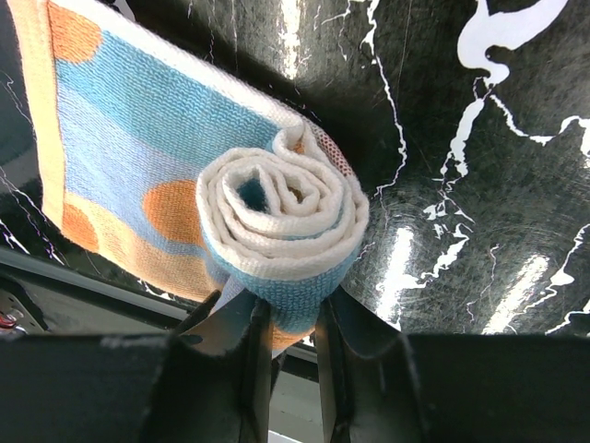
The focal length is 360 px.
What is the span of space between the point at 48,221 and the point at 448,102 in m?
0.244

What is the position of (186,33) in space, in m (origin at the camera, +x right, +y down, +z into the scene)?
(-0.038, -0.064, 0.120)

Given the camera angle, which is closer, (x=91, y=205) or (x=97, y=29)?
(x=97, y=29)

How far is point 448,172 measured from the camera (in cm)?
12.1

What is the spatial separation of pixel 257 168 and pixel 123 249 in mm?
113

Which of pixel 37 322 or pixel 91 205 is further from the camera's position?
pixel 37 322

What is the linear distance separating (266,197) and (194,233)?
7.1 centimetres

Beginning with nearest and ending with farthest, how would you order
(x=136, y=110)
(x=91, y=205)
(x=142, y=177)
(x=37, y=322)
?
1. (x=136, y=110)
2. (x=142, y=177)
3. (x=91, y=205)
4. (x=37, y=322)

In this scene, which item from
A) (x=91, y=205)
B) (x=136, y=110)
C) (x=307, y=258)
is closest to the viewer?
(x=307, y=258)

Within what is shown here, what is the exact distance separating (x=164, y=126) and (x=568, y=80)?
0.404 feet

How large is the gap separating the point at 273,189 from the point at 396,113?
4.7cm

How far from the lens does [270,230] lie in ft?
0.321

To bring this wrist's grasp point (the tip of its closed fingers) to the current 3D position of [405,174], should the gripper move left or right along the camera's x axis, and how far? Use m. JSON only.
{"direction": "right", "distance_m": 0.039}

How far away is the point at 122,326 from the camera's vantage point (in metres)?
0.299

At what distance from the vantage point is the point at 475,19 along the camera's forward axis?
0.302 feet

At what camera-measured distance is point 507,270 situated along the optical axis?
0.453ft

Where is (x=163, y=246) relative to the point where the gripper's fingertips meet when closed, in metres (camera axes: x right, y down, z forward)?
(-0.063, -0.009, 0.022)

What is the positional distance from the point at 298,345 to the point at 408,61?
7.13 inches

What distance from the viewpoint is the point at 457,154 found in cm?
11.6

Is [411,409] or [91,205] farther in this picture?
[91,205]

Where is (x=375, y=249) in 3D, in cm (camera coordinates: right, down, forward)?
(3.3, 1.0, 15.4)

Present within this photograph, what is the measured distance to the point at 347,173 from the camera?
0.114 m

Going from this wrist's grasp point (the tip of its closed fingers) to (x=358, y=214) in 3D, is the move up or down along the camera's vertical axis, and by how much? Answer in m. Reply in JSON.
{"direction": "up", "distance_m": 0.023}

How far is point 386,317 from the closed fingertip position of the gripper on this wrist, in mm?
62

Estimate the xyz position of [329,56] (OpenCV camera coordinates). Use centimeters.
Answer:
(0.9, -5.1, 11.0)

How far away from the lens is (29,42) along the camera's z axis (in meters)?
0.124

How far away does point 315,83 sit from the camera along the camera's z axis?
0.117 m
